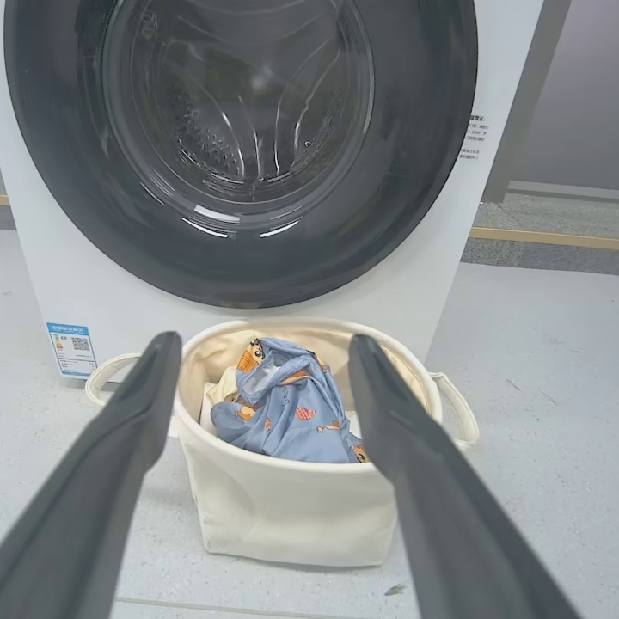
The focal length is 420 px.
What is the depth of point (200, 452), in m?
0.431
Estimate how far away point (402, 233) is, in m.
0.501
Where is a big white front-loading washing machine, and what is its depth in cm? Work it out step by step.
Location: (243, 151)
Edges: (7, 188), (483, 188)
Size in the image = 483 - 7 = 476 px
Physical size ~ 59.8 cm
Distance = focal length * physical size / size in the image = 420 * 59.8 / 476 = 52.8 cm
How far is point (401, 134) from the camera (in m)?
0.450
